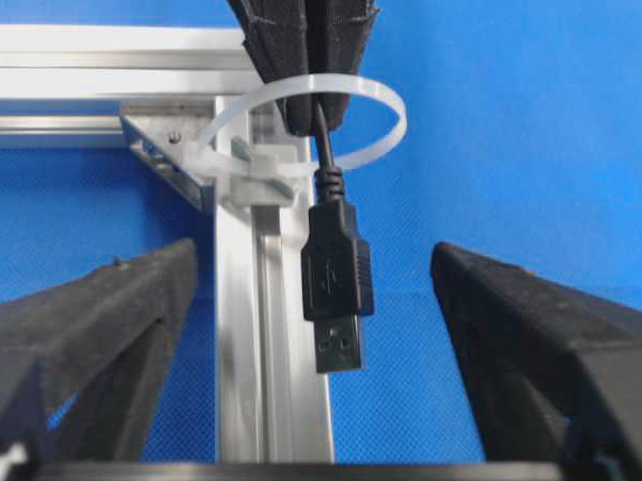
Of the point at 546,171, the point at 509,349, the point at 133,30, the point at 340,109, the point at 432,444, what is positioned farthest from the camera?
the point at 546,171

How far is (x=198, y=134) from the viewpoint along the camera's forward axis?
0.691 feet

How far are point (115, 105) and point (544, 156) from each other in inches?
6.15

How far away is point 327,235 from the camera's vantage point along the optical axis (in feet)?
0.521

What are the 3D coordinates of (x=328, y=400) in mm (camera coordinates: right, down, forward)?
(2, 41, 176)

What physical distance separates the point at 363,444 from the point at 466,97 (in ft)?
0.463

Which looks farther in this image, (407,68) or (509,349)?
(407,68)

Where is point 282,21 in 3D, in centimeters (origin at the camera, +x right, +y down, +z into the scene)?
(-0.9, -5.0, 15.5)

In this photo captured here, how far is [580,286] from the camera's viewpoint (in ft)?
0.762

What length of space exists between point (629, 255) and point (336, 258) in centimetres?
13.5

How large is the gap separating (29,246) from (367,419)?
11.9 centimetres

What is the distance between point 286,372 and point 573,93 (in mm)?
173

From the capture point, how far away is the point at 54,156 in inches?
9.03

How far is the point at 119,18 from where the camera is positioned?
261 mm

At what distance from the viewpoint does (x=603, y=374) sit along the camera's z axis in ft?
0.264

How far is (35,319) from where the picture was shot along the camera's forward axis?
0.092 m

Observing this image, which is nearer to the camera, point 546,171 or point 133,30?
point 133,30

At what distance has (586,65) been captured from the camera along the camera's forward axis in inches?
11.13

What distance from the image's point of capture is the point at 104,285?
0.363 ft

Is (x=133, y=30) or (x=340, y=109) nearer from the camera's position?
(x=340, y=109)

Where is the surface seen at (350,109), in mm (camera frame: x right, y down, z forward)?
(11, -50, 256)

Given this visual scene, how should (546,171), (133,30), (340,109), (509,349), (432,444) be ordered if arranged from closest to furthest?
(509,349) < (340,109) < (432,444) < (133,30) < (546,171)

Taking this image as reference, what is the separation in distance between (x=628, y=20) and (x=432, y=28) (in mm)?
92
